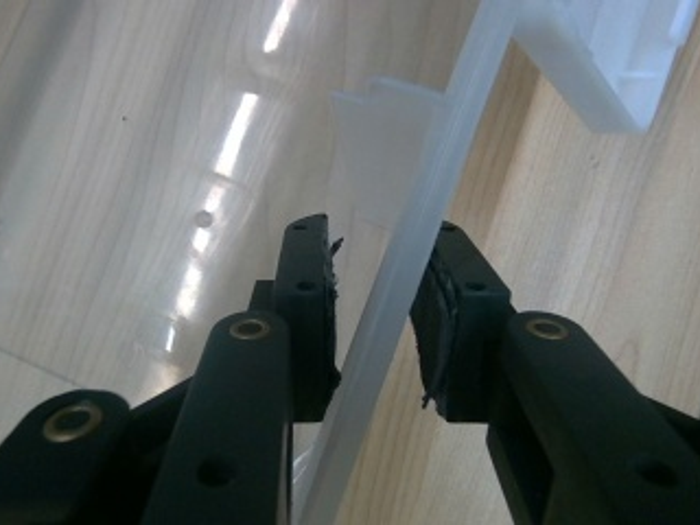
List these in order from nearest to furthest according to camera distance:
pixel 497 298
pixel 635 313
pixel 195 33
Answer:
pixel 497 298 → pixel 635 313 → pixel 195 33

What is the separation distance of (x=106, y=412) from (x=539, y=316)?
0.066 m

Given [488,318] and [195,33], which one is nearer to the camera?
[488,318]

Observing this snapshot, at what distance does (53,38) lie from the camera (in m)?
0.184

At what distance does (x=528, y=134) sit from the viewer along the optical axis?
0.547ft

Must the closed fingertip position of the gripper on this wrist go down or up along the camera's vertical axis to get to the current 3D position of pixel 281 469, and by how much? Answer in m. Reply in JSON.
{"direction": "down", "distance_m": 0.020}

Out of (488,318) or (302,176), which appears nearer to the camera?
(488,318)

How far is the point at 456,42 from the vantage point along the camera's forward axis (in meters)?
0.173

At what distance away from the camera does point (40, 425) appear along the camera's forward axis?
2.25 inches

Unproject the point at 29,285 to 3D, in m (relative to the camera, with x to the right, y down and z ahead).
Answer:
(-0.120, 0.009, 0.172)

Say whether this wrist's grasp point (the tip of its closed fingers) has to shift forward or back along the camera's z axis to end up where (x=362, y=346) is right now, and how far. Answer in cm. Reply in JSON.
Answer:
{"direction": "back", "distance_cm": 2.8}

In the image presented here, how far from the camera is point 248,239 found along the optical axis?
0.555 ft

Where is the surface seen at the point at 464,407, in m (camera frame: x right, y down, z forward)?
(0.020, 0.025, 0.083)

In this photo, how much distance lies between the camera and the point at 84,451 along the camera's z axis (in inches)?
2.12

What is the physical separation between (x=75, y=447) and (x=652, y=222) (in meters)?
0.174

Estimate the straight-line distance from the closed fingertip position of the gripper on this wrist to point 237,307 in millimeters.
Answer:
72

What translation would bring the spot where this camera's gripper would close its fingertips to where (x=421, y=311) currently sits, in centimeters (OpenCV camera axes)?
(0.8, 0.8, -1.5)

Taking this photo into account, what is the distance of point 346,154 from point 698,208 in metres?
0.119

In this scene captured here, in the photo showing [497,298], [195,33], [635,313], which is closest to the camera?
[497,298]

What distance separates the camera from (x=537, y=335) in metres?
0.074

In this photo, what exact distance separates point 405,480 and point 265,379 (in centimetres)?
11.2

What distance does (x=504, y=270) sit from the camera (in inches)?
6.37

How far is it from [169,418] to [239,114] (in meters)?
0.133

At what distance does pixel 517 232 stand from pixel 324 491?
0.370 feet

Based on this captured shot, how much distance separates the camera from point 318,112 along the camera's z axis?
173 mm

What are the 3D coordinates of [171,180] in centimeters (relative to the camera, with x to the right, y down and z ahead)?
(-6.6, -3.0, 17.3)

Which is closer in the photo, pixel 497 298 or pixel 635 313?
pixel 497 298
